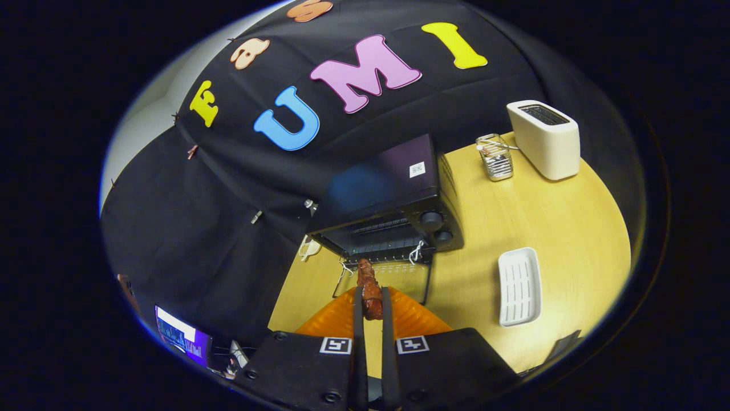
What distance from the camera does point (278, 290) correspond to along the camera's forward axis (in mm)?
1025

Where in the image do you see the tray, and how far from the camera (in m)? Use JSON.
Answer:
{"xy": [519, 285], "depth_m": 0.225}

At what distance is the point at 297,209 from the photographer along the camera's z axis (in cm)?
111.1

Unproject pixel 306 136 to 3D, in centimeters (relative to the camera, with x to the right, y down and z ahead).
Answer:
(-30.2, -41.3, 77.2)

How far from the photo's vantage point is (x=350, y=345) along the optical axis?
0.199 ft

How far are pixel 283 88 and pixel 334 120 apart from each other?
0.311 metres

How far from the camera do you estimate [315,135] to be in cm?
76.3

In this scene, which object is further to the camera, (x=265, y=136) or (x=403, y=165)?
(x=265, y=136)

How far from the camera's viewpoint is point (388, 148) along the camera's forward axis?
777 millimetres

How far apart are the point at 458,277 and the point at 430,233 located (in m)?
0.129

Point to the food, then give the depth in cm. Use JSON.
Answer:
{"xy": [369, 290], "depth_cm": 13.0}

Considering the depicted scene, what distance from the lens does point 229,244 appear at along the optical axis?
91.8 cm

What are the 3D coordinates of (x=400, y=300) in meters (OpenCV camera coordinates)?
(0.020, 0.069, 0.114)

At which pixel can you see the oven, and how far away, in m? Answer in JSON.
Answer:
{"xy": [393, 200], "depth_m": 0.317}

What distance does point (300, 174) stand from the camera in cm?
93.5

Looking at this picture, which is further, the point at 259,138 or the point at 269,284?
the point at 269,284

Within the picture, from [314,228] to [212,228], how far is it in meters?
0.957

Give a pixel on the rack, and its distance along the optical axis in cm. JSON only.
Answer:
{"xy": [386, 246], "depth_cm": 49.6}

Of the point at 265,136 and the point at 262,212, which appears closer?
the point at 265,136

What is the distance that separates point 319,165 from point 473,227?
2.586 feet

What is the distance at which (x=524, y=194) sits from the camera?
0.333m
